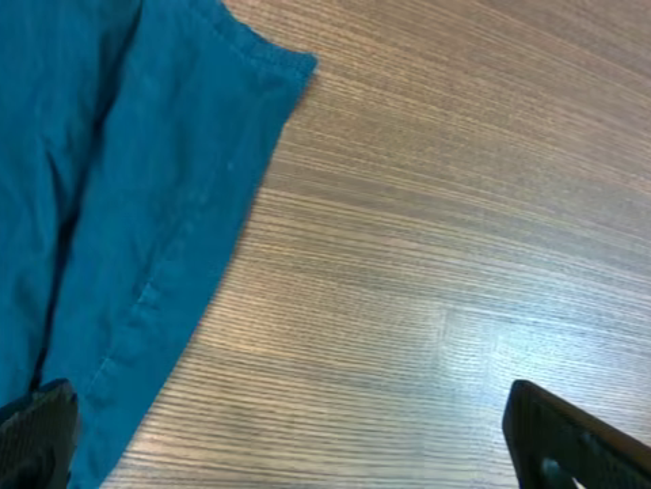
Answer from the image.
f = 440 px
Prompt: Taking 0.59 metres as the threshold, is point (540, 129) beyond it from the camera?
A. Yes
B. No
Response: B

